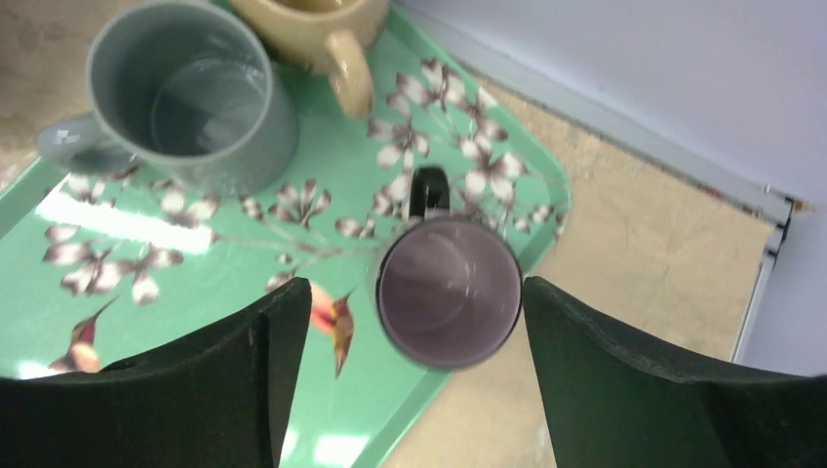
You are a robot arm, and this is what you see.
**Dragging the mug at [193, 114] to the left in the image: away from the centre or toward the centre?**
away from the centre

**From which side should air be blown at the mug at [193, 114] to move it toward the photo's middle, right or left?**
left

